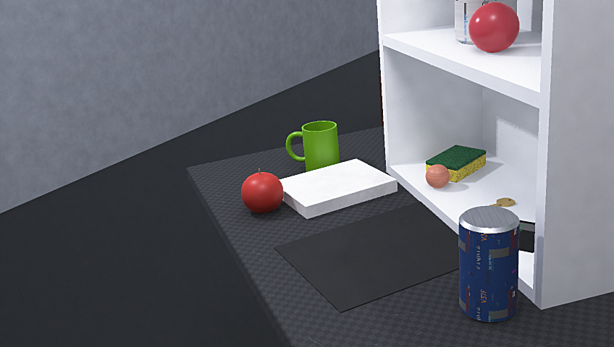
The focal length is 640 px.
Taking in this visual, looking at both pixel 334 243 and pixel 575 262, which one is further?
pixel 334 243

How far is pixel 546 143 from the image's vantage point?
68.0 centimetres

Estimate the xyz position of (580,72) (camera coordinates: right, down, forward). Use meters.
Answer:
(0.280, -0.104, 0.659)

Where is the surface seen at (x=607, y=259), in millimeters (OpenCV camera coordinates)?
(352, 101, 753)

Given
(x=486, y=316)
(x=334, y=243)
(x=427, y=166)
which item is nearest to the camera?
(x=486, y=316)

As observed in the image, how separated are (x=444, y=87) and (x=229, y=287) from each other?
116.3 centimetres

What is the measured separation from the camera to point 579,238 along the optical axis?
2.399 ft

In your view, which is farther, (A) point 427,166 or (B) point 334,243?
(A) point 427,166

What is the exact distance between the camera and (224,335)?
5.984 feet

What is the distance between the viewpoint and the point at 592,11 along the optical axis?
63.9cm

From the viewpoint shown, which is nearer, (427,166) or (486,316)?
(486,316)

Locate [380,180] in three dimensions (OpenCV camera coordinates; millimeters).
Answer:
(127, 12, 1106)

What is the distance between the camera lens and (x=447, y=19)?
3.653 feet

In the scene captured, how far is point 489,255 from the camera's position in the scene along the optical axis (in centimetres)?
70.1

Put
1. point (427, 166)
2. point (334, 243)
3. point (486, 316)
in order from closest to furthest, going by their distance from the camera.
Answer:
point (486, 316) < point (334, 243) < point (427, 166)

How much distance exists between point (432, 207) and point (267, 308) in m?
0.34

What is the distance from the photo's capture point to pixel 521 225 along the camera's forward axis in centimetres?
91.4

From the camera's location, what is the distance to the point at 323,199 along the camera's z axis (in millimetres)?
1055

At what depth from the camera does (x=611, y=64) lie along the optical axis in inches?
26.18

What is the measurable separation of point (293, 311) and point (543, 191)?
1.080ft

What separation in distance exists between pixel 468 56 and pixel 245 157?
61.1 cm

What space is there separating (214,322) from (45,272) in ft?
2.54

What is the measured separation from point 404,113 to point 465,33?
0.799 ft
